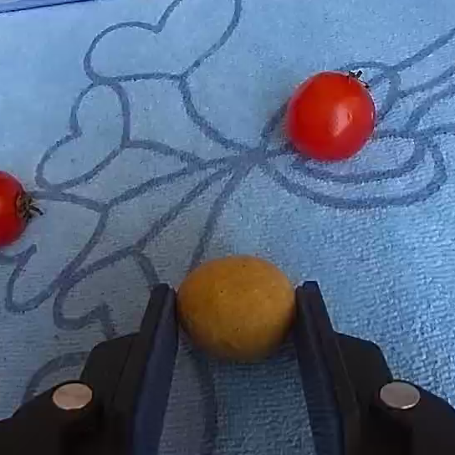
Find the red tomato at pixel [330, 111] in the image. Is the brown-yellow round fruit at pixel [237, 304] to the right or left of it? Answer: left
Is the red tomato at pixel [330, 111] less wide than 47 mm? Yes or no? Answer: yes
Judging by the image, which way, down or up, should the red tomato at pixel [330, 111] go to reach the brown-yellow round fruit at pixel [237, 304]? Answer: down
